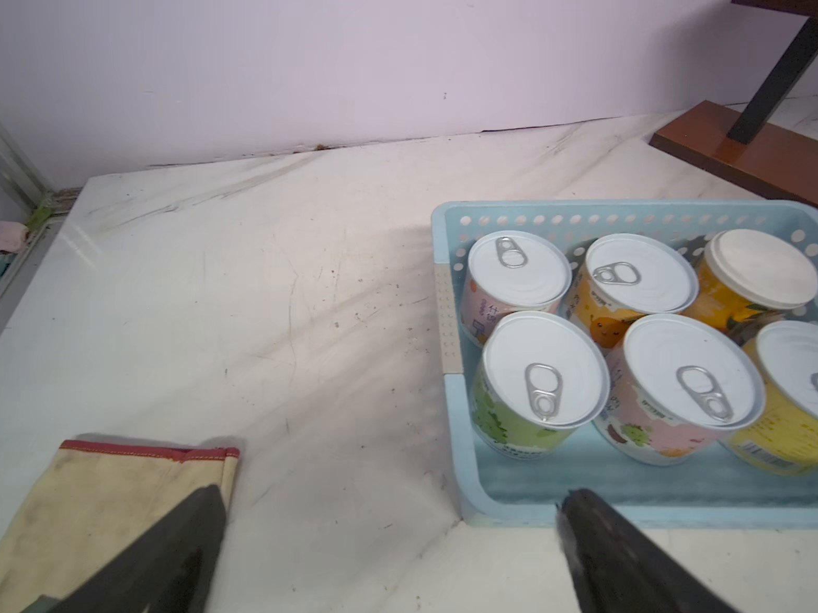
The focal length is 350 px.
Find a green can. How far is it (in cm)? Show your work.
Pixel: (539, 388)
Edge pixels: (516, 458), (563, 319)
Span in the image = √((563 − 516)² + (458 − 319)²) = 147 px
Physical span ≈ 9.2 cm
Distance = focal length × physical span / span in the image = 350 × 9.2 / 147 = 21.9 cm
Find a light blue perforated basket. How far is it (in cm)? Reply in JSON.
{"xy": [710, 490], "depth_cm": 23.1}
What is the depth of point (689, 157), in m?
0.456
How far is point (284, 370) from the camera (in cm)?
28.8
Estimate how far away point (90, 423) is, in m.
0.265
